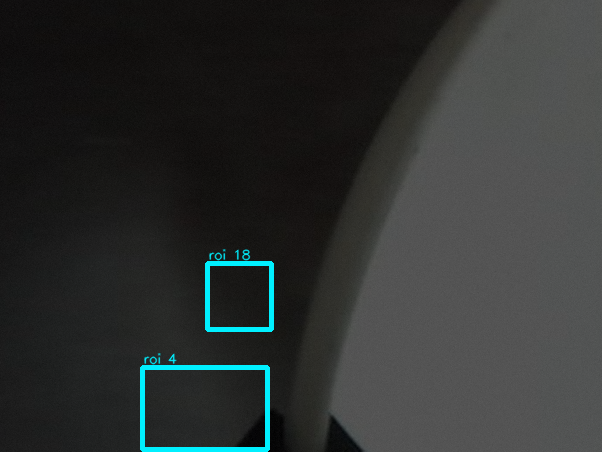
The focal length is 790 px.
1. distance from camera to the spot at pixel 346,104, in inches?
approximately 7.2 in
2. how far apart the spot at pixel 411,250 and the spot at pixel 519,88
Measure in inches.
approximately 1.3 in
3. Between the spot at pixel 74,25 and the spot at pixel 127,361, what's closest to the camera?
the spot at pixel 74,25
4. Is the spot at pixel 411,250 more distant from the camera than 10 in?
no
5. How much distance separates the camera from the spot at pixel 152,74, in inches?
approximately 6.3 in
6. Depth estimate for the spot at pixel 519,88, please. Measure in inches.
approximately 5.4 in
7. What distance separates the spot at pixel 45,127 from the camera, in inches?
approximately 6.1 in
